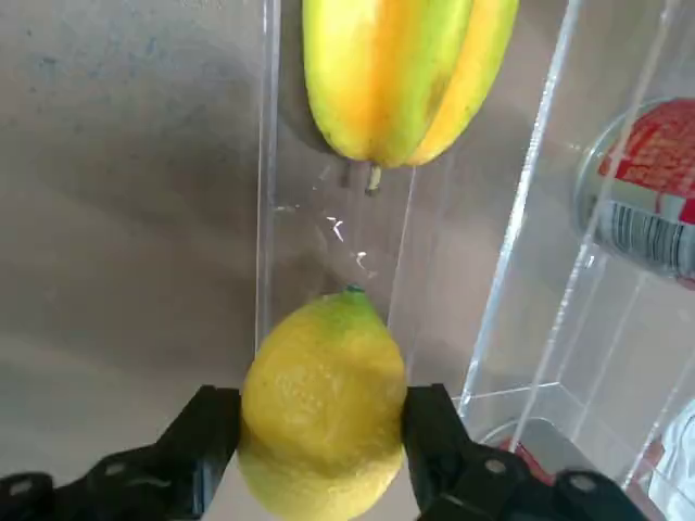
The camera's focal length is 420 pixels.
Prompt: Give the depth of the larger yellow fruit at (401, 71) relative to the camera.
Response: 12.2cm

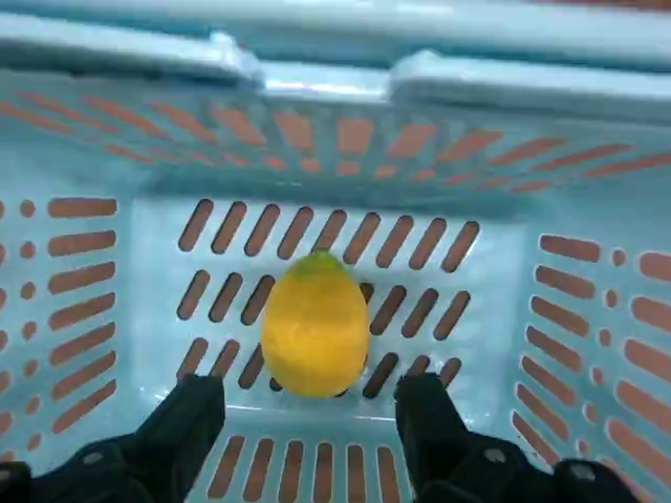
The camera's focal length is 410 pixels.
Prompt: Give the depth of the blue basket at (126, 179) relative to the camera.
Response: 24.6cm

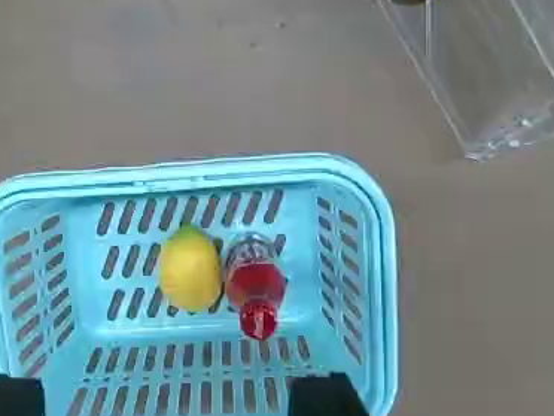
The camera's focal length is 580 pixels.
Prompt: Give the depth of the blue basket at (367, 288) relative to the camera.
Response: 45.5cm

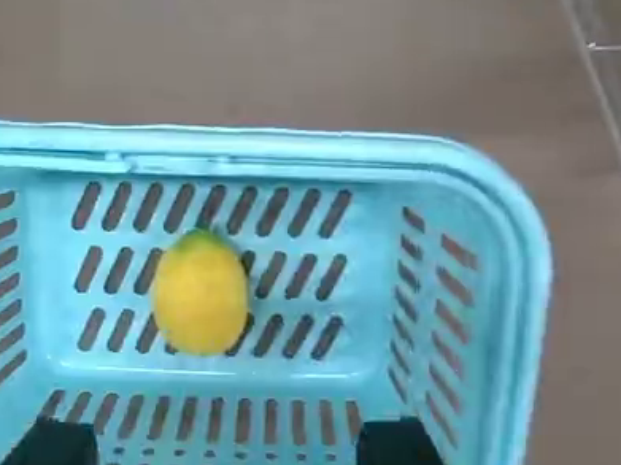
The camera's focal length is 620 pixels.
Prompt: Give the depth of point (115, 110) relative to the camera.
Response: 41.1cm

